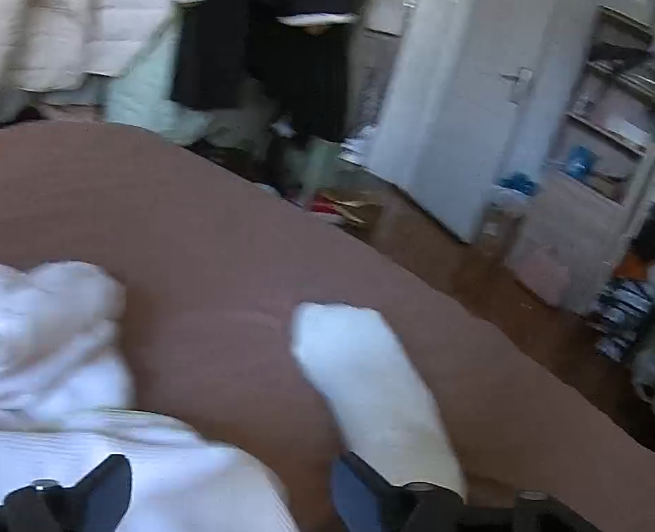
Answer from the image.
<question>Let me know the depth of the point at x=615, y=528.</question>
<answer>Its depth is about 35.5 cm.</answer>
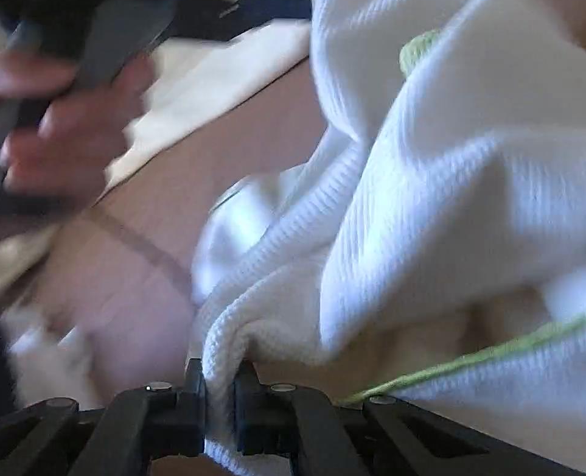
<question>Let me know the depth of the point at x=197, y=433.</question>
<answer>Its depth is about 9.1 cm.</answer>
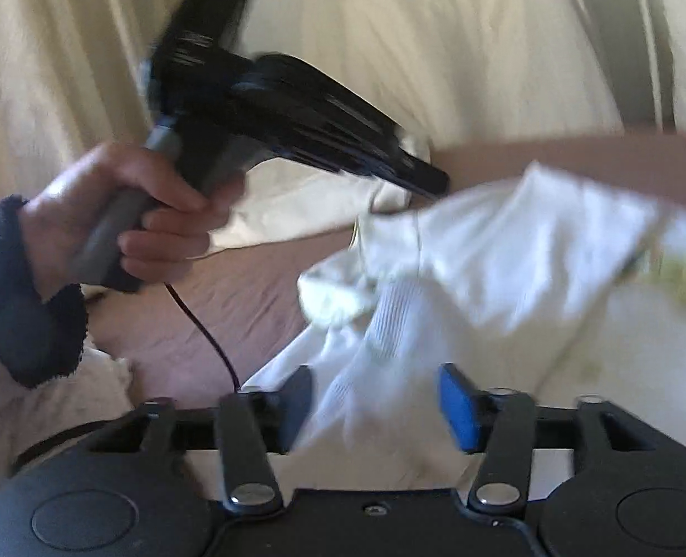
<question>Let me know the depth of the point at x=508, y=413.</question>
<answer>Its depth is about 8.3 cm.</answer>
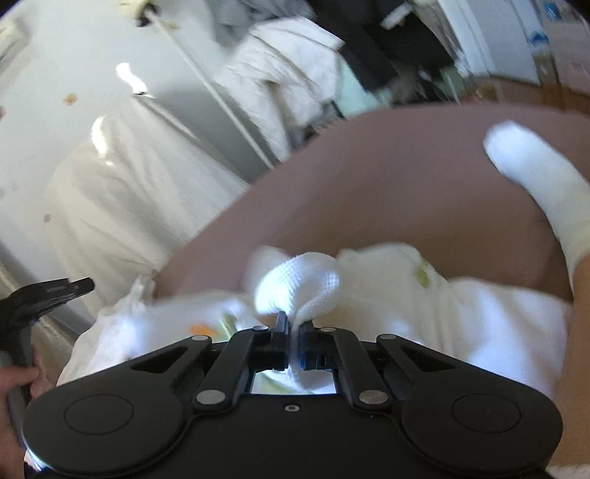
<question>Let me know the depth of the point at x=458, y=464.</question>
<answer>Its depth is about 3.1 cm.</answer>
